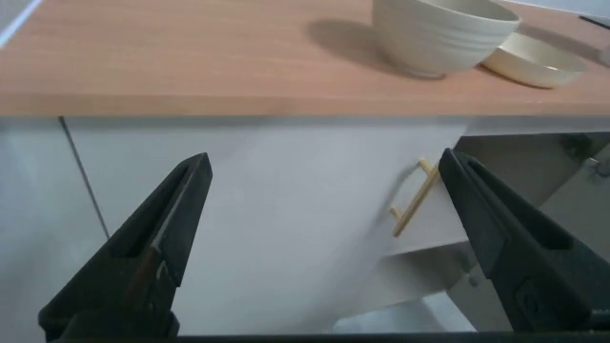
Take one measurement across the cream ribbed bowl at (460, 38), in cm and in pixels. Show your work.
Actual size ≈ 10.6 cm
Endpoints: (376, 38), (506, 38)
Size in the image = 506 - 376 = 130 px
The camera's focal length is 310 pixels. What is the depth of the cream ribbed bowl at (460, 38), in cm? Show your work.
Depth = focal length × actual size / size in the image = 310 × 10.6 / 130 = 25.3 cm
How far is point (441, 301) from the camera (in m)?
1.02
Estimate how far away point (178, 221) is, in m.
0.10
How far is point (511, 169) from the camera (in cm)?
63.5
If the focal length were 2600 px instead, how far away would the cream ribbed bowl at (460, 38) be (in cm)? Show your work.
Depth = focal length × actual size / size in the image = 2600 × 10.6 / 130 = 212.0 cm
